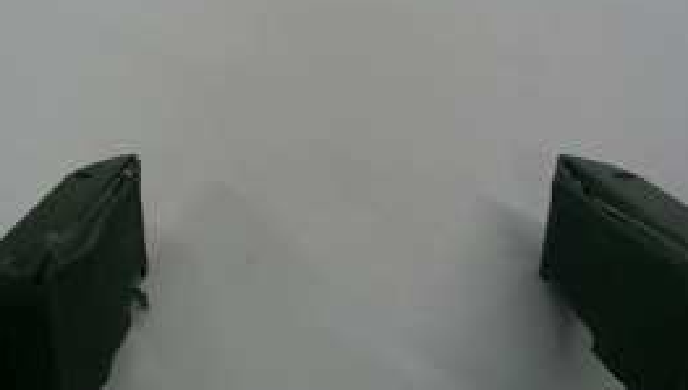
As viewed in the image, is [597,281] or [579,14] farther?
[579,14]

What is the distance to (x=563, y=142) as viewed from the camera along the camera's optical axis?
12.2 centimetres

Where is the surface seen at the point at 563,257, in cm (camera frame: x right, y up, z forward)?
(3.3, -0.9, 8.8)

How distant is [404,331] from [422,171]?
0.032m

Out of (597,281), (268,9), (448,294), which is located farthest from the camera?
(268,9)

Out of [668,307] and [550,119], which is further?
[550,119]

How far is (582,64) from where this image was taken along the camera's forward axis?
0.433 feet

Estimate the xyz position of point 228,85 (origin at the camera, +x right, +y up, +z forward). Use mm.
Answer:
(-25, 24, 123)

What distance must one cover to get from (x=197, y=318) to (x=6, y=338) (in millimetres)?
43

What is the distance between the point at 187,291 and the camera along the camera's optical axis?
0.103 m

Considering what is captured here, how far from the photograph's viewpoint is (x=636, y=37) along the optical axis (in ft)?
0.448

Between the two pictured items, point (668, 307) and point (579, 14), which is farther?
point (579, 14)

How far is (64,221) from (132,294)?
0.088ft

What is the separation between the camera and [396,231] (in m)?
0.111

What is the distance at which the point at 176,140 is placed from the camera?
0.116 metres

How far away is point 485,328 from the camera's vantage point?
0.341 feet

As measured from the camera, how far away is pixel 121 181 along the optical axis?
8.0 centimetres

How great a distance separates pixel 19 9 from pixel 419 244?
10.8 cm

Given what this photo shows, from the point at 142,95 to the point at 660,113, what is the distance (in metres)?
0.112

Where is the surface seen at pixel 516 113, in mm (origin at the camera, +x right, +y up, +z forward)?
(37, 18, 125)

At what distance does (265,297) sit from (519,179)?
2.19 inches

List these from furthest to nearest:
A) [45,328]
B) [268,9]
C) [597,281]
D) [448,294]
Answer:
1. [268,9]
2. [448,294]
3. [597,281]
4. [45,328]

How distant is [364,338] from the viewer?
102 millimetres
